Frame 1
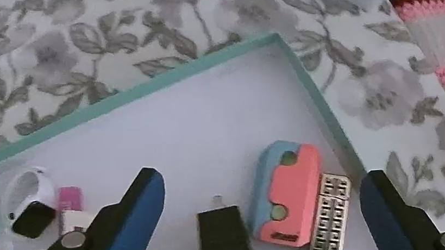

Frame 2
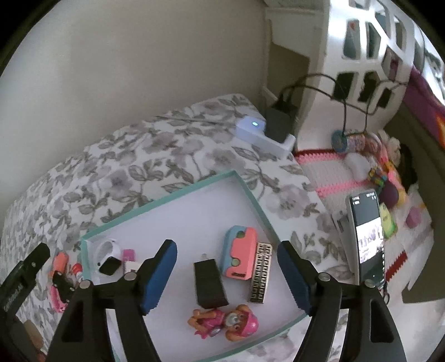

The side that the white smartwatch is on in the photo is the left.
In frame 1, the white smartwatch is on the left.
